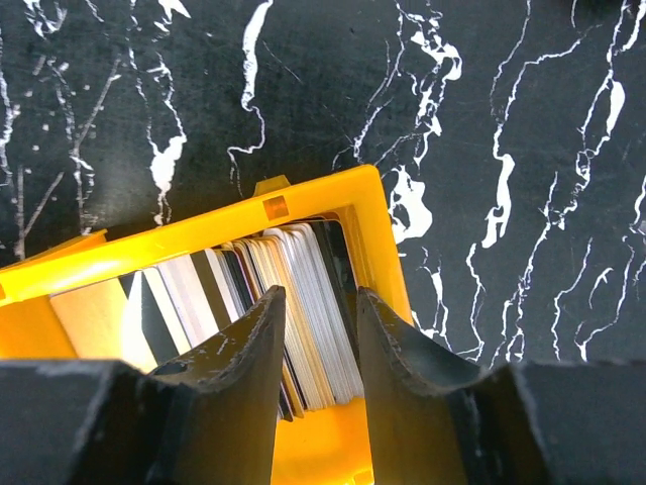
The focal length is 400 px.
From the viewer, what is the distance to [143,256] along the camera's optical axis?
0.121 meters

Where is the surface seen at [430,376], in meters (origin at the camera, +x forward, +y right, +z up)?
(0.070, 0.018, -0.023)

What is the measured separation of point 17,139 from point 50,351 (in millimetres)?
97

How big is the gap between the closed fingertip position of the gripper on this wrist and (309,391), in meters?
0.055

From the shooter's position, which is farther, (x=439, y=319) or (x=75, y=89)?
(x=439, y=319)

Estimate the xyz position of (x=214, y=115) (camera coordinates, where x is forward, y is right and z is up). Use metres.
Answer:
(0.187, -0.053, 0.062)

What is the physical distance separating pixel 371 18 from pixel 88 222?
168 mm

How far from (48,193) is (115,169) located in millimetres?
33

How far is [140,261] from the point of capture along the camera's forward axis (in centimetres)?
12.1

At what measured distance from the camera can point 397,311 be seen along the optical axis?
13.2 centimetres

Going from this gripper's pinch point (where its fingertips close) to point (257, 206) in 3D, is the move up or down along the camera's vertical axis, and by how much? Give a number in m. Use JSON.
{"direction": "up", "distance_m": 0.031}

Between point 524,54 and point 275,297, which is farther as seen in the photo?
point 524,54

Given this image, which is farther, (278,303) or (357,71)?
(357,71)

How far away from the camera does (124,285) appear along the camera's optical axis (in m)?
0.191

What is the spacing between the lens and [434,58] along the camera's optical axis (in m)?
0.197

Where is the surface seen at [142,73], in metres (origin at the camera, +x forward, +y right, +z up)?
(0.178, -0.084, 0.079)

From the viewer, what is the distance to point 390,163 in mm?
206

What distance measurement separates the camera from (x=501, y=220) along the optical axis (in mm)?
223

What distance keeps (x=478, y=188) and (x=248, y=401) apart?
0.183 metres

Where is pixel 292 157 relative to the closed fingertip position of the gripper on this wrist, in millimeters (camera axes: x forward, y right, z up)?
(48, -16, 64)

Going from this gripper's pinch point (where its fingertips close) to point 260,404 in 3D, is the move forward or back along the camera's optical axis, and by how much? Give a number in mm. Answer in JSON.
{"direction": "back", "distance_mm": 61}

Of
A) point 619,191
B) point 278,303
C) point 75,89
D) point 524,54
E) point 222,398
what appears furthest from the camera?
point 619,191

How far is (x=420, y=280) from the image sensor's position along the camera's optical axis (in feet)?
0.734

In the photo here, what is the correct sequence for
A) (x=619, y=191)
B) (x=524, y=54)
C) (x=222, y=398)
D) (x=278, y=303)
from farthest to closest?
1. (x=619, y=191)
2. (x=524, y=54)
3. (x=278, y=303)
4. (x=222, y=398)

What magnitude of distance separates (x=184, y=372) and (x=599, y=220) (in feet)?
0.822

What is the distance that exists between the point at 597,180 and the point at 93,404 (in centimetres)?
26.7

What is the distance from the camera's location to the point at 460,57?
7.83 inches
